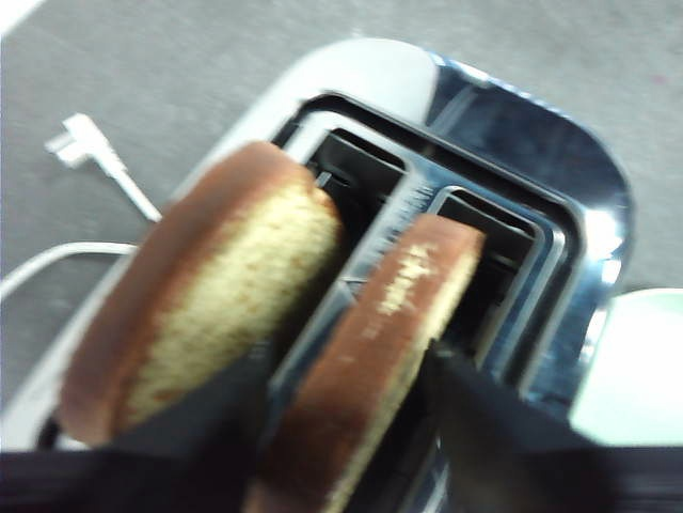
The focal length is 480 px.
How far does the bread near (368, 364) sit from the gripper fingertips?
around 0.017 m
